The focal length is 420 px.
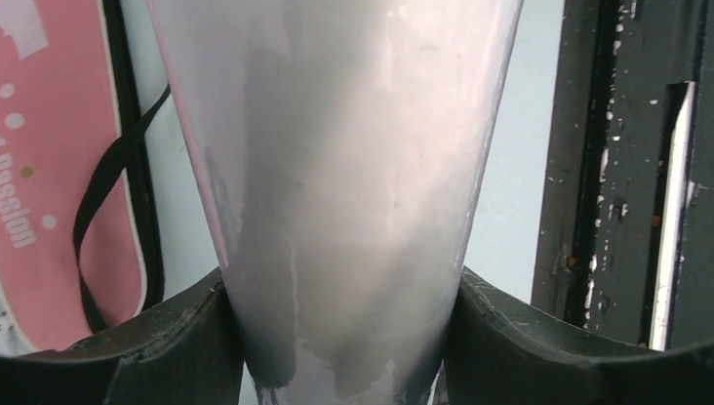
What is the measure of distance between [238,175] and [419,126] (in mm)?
31

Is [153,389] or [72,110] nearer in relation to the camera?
[153,389]

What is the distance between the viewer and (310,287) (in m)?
0.080

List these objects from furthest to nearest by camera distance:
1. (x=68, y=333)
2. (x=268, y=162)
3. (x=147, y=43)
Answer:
(x=147, y=43) → (x=68, y=333) → (x=268, y=162)

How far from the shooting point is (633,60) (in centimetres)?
31.7

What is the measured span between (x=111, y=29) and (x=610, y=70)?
383 millimetres

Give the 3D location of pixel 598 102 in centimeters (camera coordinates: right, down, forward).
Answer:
(18.3, -7.6, 32.1)

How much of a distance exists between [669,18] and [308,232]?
37.2 centimetres

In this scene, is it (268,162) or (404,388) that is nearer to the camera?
(268,162)

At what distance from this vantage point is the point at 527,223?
31.7cm

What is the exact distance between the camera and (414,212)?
0.074 meters

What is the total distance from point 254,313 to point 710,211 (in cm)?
35.3

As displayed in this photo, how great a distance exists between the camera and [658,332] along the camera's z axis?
30.6 centimetres

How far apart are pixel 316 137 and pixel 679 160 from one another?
13.72 inches

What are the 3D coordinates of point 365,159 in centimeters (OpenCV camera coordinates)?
(0.1, -0.7, 6.6)

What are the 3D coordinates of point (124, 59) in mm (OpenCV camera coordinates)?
(-182, -112, 323)

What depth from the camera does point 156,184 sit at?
32.4cm

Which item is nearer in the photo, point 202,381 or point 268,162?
point 268,162

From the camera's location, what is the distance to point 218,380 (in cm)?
10.0

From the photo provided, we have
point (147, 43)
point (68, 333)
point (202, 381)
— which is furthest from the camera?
point (147, 43)

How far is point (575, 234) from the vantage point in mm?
318

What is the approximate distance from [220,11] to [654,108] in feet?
1.165

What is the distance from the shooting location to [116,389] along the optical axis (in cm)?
5.7
